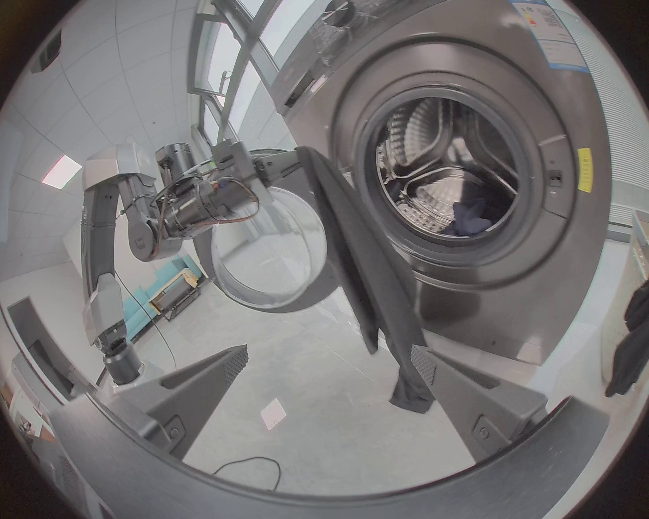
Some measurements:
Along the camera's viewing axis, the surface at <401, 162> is 0.536 m out.
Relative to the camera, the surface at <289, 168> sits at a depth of 0.202 m.
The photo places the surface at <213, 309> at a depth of 1.575 m.
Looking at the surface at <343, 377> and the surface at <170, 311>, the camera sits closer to the surface at <343, 377>.
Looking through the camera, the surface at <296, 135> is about 0.394 m away.
